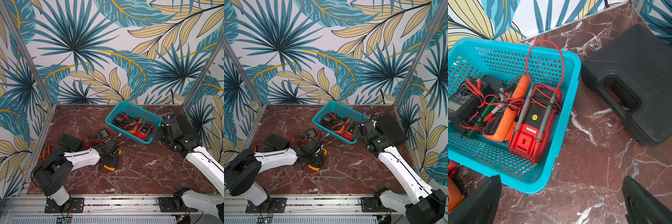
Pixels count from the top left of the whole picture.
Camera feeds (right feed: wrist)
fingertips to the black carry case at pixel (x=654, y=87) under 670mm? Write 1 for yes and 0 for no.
1

